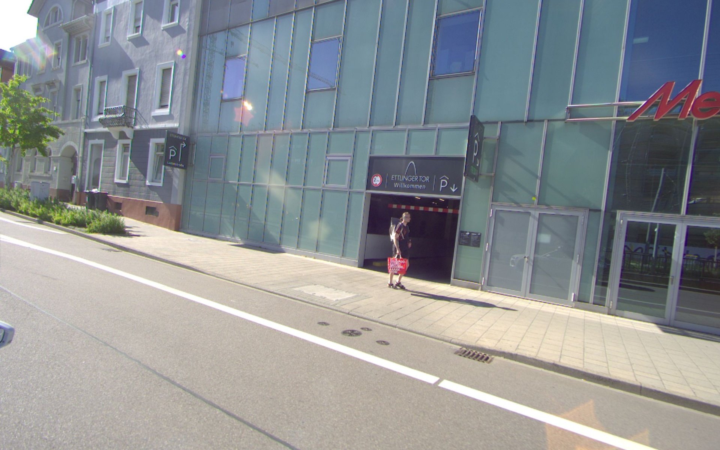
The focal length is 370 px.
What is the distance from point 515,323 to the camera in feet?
23.9

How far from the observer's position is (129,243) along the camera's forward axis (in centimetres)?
1226

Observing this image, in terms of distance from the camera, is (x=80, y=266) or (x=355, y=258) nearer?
(x=80, y=266)

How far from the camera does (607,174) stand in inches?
354

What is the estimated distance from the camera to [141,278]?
760 cm

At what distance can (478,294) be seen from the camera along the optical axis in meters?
9.92

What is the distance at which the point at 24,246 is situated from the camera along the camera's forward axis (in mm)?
9489

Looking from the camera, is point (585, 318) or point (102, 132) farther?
point (102, 132)

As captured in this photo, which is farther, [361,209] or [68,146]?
[68,146]

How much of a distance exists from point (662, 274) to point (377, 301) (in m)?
24.0

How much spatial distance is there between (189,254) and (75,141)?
18918 mm

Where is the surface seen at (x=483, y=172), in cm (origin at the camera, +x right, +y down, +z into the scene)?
(348, -172, 1054)

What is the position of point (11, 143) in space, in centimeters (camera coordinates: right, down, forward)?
(-1775, -448, 1873)

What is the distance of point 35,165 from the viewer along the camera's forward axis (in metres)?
27.9

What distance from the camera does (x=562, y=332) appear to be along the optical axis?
22.4ft

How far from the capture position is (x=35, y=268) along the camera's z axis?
23.6ft

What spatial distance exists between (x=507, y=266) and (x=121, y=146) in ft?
70.5

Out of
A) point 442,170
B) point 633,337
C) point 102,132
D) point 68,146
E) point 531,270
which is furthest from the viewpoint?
point 68,146

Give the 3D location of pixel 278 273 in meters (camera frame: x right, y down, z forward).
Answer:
(-2.29, 1.01, 10.13)

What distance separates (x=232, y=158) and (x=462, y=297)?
11.7 meters

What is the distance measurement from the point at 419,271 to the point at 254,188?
24.7 feet

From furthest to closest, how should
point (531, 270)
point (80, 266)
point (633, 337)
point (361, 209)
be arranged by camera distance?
point (361, 209) > point (531, 270) > point (80, 266) > point (633, 337)

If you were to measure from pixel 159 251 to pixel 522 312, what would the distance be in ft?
34.1
